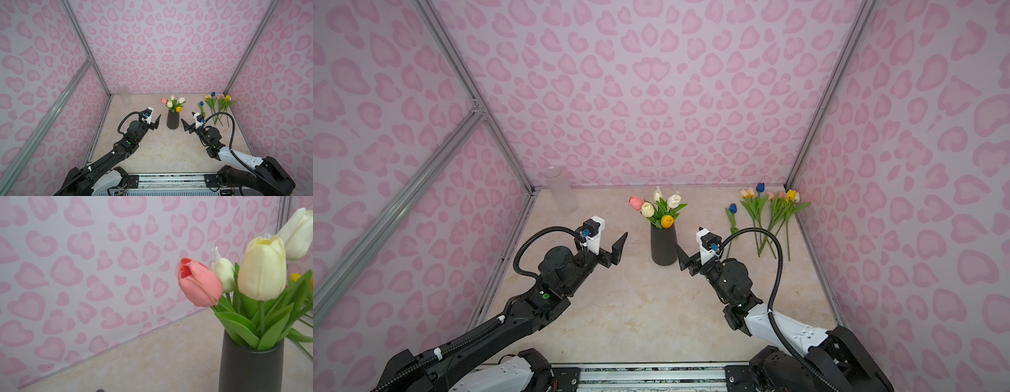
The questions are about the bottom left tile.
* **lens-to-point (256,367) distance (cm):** 18.6
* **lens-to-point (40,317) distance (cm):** 50.0
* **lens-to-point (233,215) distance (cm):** 59.5
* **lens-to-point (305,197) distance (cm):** 58.4
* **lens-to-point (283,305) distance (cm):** 17.1
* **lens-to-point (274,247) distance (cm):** 10.8
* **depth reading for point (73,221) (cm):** 45.7
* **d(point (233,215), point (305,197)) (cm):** 28.1
